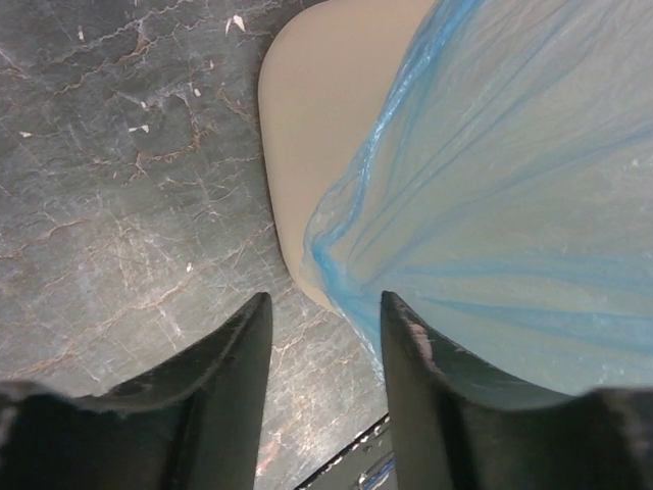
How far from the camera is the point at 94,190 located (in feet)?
0.637

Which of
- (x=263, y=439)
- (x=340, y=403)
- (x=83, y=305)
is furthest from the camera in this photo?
(x=340, y=403)

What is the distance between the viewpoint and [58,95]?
17.7cm

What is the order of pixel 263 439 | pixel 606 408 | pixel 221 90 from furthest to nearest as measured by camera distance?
pixel 263 439 → pixel 221 90 → pixel 606 408

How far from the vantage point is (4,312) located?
0.182 m

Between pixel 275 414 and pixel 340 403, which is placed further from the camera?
pixel 340 403

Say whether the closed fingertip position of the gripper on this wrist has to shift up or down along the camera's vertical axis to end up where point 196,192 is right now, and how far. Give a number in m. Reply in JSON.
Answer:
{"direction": "up", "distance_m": 0.046}

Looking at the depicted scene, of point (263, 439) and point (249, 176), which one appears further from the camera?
point (263, 439)

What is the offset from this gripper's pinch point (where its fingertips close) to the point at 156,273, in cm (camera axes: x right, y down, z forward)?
(-8.5, -0.5, 7.4)

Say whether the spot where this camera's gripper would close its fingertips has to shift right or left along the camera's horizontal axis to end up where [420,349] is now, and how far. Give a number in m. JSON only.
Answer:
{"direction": "right", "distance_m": 0.020}

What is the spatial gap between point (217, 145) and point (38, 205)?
0.283ft

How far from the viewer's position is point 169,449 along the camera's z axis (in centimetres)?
5.1

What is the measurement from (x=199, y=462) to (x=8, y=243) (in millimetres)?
163

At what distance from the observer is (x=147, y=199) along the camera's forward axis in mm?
211

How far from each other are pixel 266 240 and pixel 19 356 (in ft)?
0.438

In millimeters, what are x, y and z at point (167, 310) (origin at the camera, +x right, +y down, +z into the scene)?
(-84, 35, 233)

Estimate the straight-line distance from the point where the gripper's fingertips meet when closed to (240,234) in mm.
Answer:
117

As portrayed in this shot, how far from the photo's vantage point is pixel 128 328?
0.221 meters

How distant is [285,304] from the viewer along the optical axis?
11.39 inches

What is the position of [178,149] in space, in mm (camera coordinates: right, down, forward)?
(-72, -47, 215)

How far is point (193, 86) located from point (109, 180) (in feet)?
0.196

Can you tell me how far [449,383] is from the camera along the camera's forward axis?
0.074 m

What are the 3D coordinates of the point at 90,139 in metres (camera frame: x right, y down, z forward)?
(-0.101, -0.045, 0.188)

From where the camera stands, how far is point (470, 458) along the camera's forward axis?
0.176 feet

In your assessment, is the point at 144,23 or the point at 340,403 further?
the point at 340,403

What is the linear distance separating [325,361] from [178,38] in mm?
235

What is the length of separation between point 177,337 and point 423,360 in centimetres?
18.6
